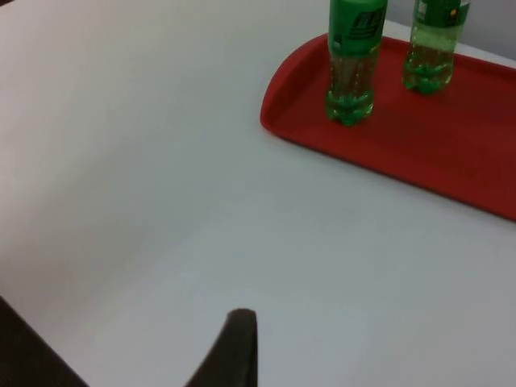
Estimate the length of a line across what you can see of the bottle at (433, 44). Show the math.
Real span ≈ 5.3 cm
Edge pixels: (410, 40), (454, 48)
Span in pixels = sqrt((454 - 410)^2 + (48 - 40)^2) = 45 px
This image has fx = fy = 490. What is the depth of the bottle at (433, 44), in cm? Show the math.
Depth = focal length * real span / span in pixels = 490 * 5.3 / 45 = 57.7 cm
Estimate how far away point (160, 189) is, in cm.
55.1
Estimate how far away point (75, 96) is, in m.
0.678
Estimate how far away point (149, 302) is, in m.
0.456
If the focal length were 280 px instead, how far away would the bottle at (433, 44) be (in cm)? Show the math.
Depth = focal length * real span / span in pixels = 280 * 5.3 / 45 = 33.0 cm
